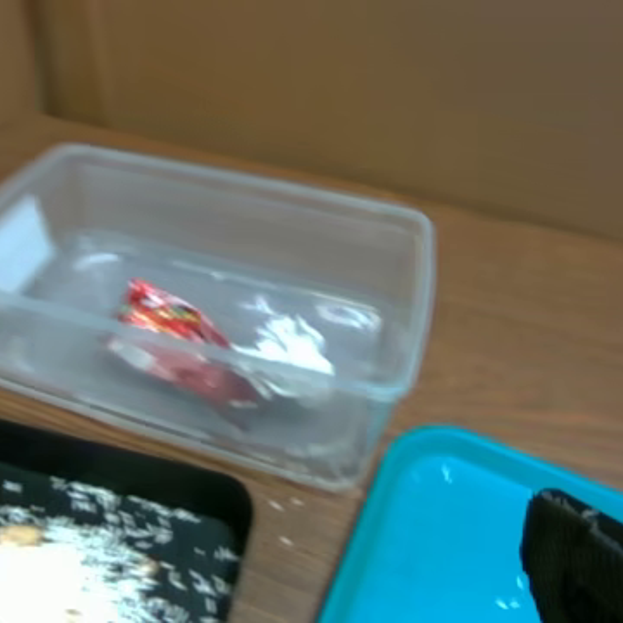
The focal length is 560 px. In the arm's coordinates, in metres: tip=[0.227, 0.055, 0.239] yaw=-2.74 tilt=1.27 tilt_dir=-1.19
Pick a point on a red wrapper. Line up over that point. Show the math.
Red wrapper: at (158, 312)
Where the gripper would land: below the picture
Gap right in the picture ~ -0.063 m
Gap up in the picture ~ 0.268 m
Picture right, in the arm's axes = (cos(yaw), sin(yaw)) = (cos(-2.74), sin(-2.74)) = (-0.920, -0.391)
Picture up, in the arm's axes = (-sin(yaw), cos(yaw)) = (0.391, -0.920)
Move = gap right * picture right + gap up * picture up = -0.063 * (-0.920, -0.391) + 0.268 * (0.391, -0.920) = (0.163, -0.222) m
Target = tip + move = (0.227, 0.055) + (0.163, -0.222) = (0.390, -0.167) m
Length of the move = sqrt(0.163**2 + (-0.222)**2) = 0.275 m
Already lined up (within 0.02 m)? 0.275 >= 0.02, so no
